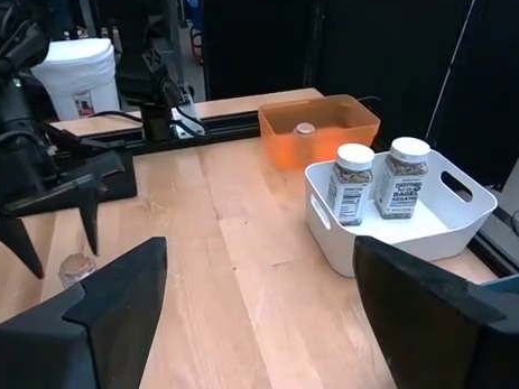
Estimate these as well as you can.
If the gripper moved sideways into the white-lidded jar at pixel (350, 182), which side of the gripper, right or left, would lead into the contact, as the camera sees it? Right
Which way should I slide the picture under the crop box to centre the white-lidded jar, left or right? Left
